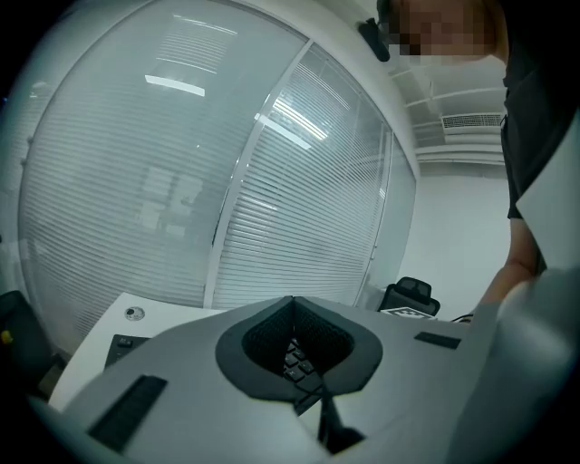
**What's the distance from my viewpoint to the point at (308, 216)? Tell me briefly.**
Looks like 609 mm.

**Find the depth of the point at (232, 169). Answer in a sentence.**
The point at (232, 169) sits about 417 mm away.

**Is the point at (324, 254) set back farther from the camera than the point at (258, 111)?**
yep

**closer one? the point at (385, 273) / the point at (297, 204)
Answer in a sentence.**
The point at (297, 204) sits closer.

